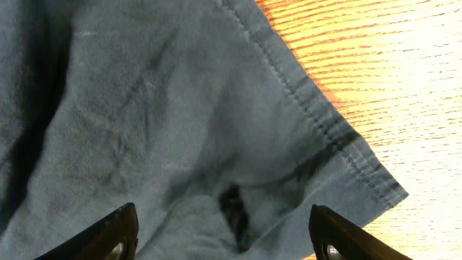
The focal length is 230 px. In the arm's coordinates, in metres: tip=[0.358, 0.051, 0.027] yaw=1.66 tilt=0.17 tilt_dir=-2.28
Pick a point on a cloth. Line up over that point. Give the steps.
Cloth: at (169, 115)
Where the gripper would land: (235, 177)
Offset right in the image ~ -0.033 m
Offset up in the image ~ 0.033 m
Image right, in the arm's axes = (cos(yaw), sin(yaw)) = (cos(1.66), sin(1.66)) = (-0.089, 0.996)
Image up, in the arm's axes = (-sin(yaw), cos(yaw)) = (-0.996, -0.089)
Move = offset right * image right + offset up * image up = -0.033 * (-0.089, 0.996) + 0.033 * (-0.996, -0.089) = (-0.030, -0.036) m
Goal = tip + move = (0.358, 0.051) + (-0.030, -0.036) = (0.328, 0.015) m
Length of the move = sqrt((-0.030)**2 + (-0.036)**2) = 0.047 m
Lined up already (within 0.02 m)? 0.047 >= 0.02, so no
